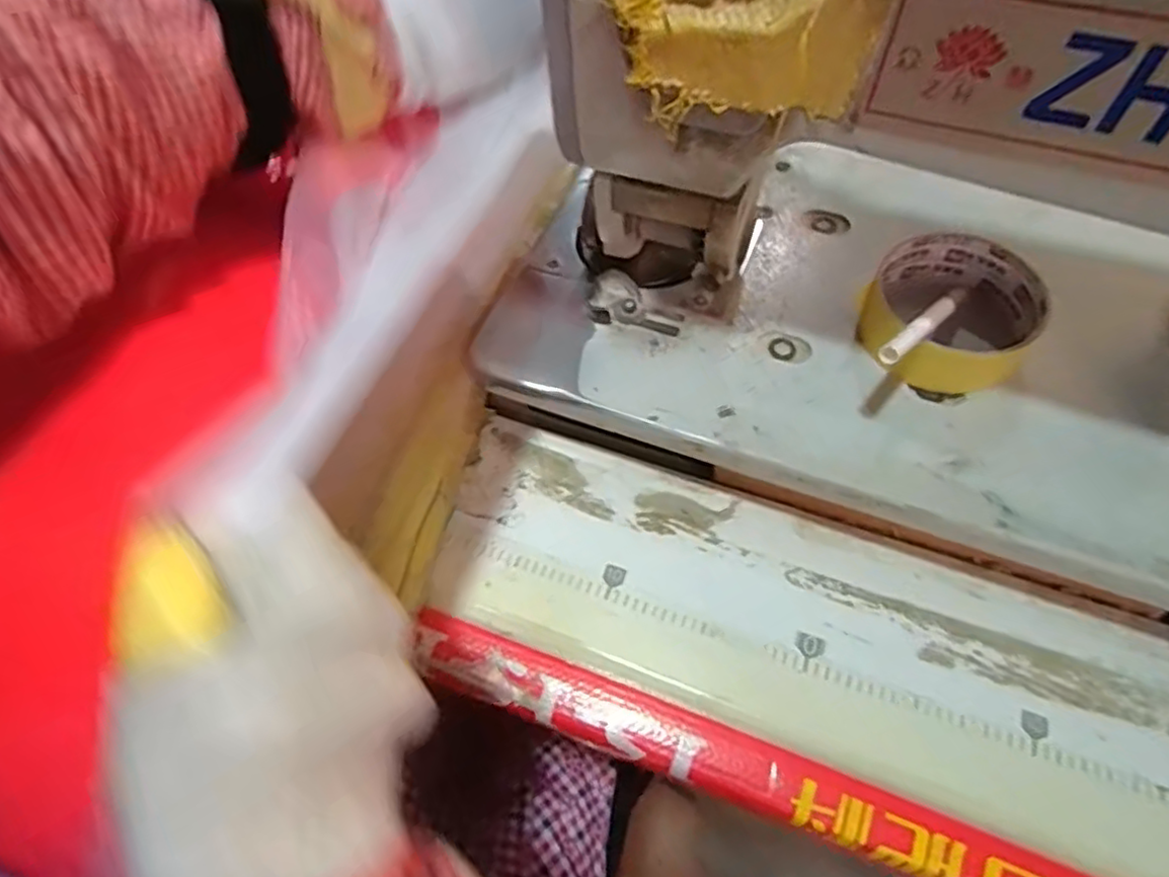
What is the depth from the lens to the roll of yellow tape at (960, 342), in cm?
33.9
